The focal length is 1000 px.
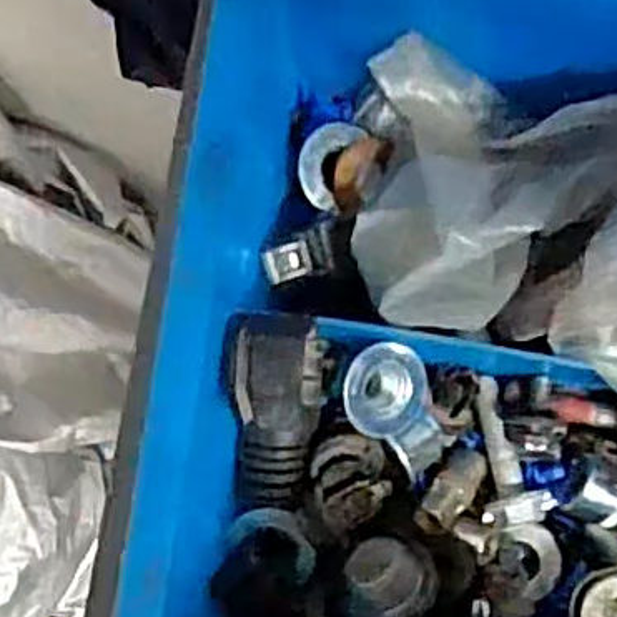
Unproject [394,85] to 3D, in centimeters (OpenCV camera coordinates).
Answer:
(2.4, -5.8, 27.9)

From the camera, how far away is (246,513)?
273 millimetres

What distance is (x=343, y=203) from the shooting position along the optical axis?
0.294 metres

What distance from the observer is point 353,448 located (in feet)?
0.857

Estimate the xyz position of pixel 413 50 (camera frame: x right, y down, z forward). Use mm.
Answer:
(29, -67, 279)

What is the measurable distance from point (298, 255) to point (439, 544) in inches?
3.42

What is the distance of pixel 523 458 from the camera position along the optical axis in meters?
0.263

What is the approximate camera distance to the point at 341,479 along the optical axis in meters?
0.261

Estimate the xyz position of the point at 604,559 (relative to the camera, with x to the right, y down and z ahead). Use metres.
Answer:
(0.083, 0.070, 0.267)

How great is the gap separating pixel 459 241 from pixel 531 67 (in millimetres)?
70

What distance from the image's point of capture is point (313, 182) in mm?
293

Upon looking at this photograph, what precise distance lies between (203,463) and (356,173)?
0.097 m

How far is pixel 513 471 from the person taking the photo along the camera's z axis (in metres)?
0.262

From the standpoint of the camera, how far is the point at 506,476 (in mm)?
262

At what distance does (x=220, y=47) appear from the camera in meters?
0.253
